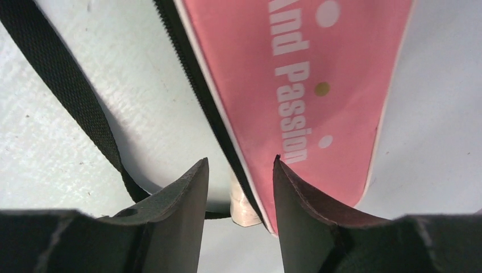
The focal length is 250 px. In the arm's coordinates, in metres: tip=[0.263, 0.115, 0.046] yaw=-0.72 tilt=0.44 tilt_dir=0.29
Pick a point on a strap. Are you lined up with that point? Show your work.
Strap: at (37, 40)
Going straight down, the gripper lands at: (230, 139)
Offset right in the picture ≈ -0.100 m
Offset up in the picture ≈ 0.070 m
Picture right, in the arm's axes = (cos(yaw), sin(yaw)) = (cos(-0.72), sin(-0.72)) = (0.752, -0.659)
Picture up, in the arm's axes = (-sin(yaw), cos(yaw)) = (0.659, 0.752)
Move = offset right * picture right + offset up * picture up = -0.100 * (0.752, -0.659) + 0.070 * (0.659, 0.752) = (-0.029, 0.119) m
Goal = tip + move = (0.263, 0.115) + (-0.029, 0.119) = (0.234, 0.234) m
Length of the move = sqrt((-0.029)^2 + 0.119^2) = 0.122 m
Lined up (within 0.02 m)? 0.122 >= 0.02, so no
